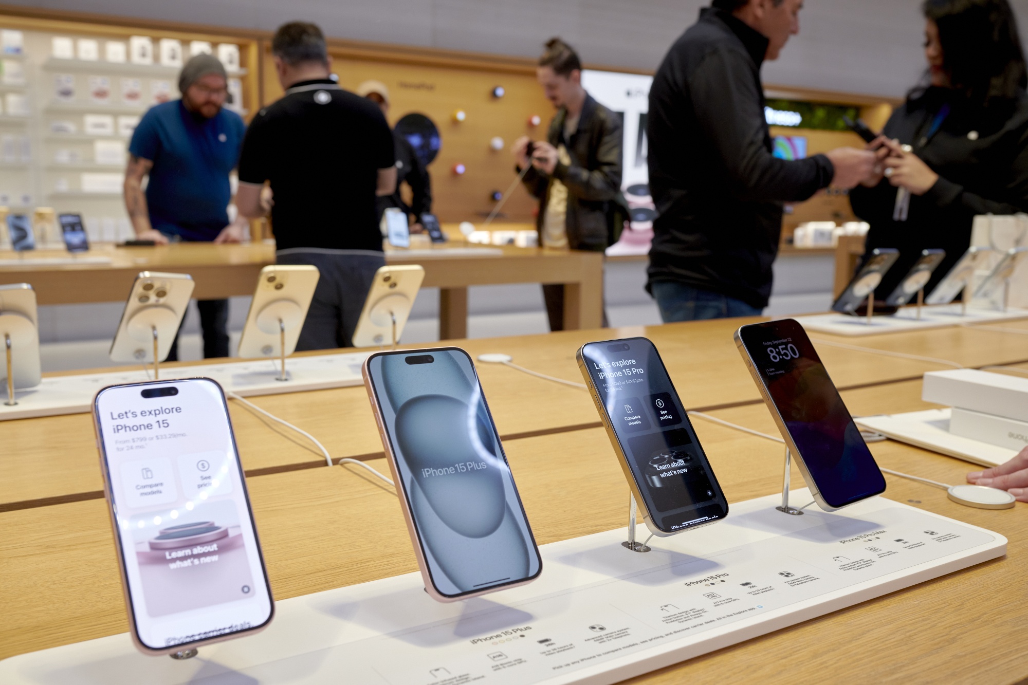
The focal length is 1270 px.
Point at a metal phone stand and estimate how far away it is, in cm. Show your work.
Location: (278, 325)
Endpoints: (279, 299), (280, 380)
Apparent size = √((280 − 279)² + (380 − 299)²) = 81 px
Real size ≈ 8.6 cm
Depth = focal length × real size / apparent size = 1270 × 8.6 / 81 = 134.8 cm
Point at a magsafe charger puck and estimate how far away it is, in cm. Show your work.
Location: (980, 497)
Endpoints: (946, 491), (1015, 501)
Apparent size = √((1015 − 946)² + (501 − 491)²) = 70 px
Real size ≈ 5.6 cm
Depth = focal length × real size / apparent size = 1270 × 5.6 / 70 = 101.6 cm
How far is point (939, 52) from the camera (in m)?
1.889
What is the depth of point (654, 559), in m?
0.876
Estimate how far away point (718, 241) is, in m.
1.748
